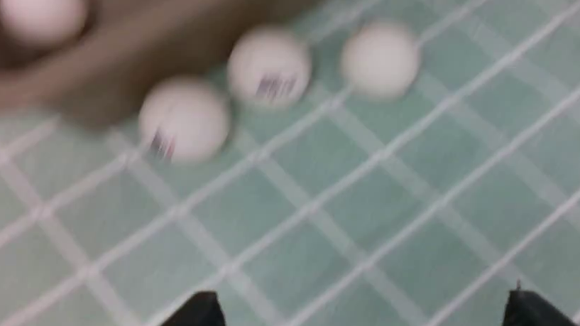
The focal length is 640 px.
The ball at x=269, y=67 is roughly 1.5 inches across.
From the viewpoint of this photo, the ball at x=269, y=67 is 11.4 inches away.
